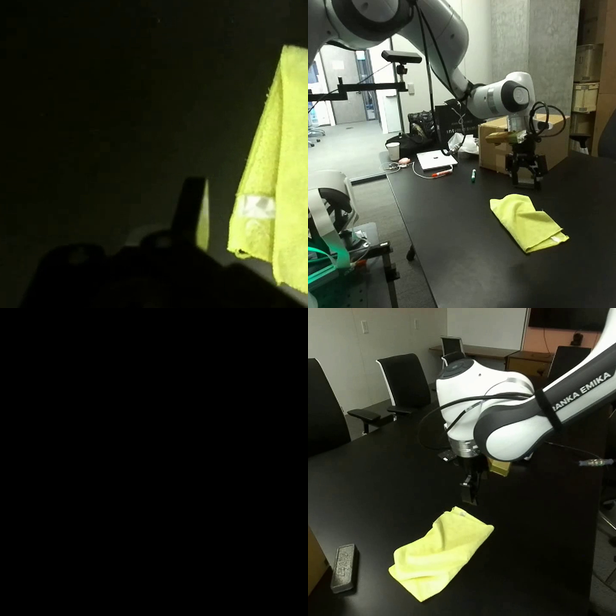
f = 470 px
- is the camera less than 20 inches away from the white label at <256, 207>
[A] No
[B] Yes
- B
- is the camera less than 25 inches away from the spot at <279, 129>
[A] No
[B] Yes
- B
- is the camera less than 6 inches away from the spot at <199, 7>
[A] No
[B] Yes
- A
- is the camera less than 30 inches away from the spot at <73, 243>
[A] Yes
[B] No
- A
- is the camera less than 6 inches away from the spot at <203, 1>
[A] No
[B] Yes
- A
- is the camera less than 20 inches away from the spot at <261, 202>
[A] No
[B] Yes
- B
